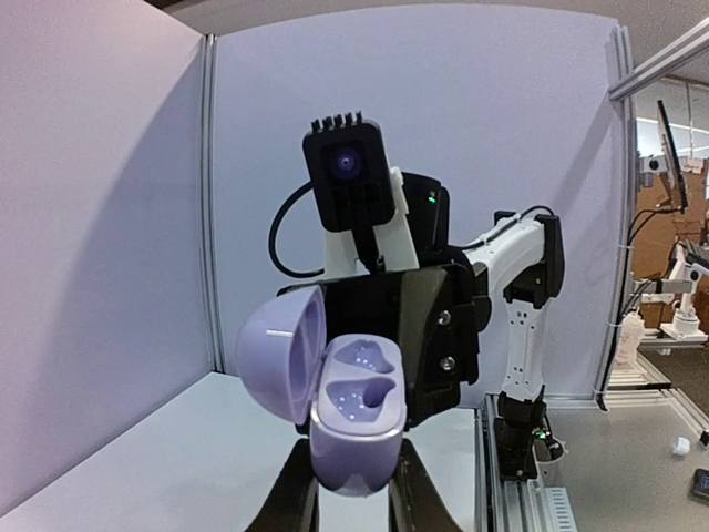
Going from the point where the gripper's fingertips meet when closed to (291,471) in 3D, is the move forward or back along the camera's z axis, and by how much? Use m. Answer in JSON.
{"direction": "back", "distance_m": 0.017}

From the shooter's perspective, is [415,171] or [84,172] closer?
[84,172]

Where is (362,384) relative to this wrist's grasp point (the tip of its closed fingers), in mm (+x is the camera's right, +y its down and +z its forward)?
(2, -25, -11)

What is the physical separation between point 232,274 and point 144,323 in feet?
0.946

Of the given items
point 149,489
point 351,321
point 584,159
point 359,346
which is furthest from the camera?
point 584,159

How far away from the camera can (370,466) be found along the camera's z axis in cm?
6.9

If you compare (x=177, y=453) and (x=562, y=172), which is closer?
(x=177, y=453)

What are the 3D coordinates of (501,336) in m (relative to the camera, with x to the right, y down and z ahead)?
(0.350, 0.177, 0.823)

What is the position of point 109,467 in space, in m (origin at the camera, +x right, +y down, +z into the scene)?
(-0.454, 0.387, 0.533)

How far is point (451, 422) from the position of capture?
0.749 m

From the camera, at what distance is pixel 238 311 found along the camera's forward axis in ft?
3.276

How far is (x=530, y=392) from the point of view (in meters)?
0.545

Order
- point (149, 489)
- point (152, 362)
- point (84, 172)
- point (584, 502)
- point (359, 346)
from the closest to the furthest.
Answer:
point (359, 346)
point (584, 502)
point (149, 489)
point (84, 172)
point (152, 362)

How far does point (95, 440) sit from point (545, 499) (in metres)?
0.846

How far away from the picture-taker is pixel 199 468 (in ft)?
1.905

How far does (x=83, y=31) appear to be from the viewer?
494 millimetres

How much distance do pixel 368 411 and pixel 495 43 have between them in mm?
879

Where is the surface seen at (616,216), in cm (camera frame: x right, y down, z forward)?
(59.8, -9.9, 70.4)

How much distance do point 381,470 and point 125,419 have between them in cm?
83.8

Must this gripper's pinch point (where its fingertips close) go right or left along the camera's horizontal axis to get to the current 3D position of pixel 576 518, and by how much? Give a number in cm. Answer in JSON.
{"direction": "right", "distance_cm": 35.5}

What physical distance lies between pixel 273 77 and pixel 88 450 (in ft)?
3.117

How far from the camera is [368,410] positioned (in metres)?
0.075

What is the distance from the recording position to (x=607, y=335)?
0.736m

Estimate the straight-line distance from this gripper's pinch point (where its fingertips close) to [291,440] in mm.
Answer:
685

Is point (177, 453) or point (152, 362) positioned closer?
point (177, 453)

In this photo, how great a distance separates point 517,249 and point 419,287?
293mm

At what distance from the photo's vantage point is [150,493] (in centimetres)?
49.1
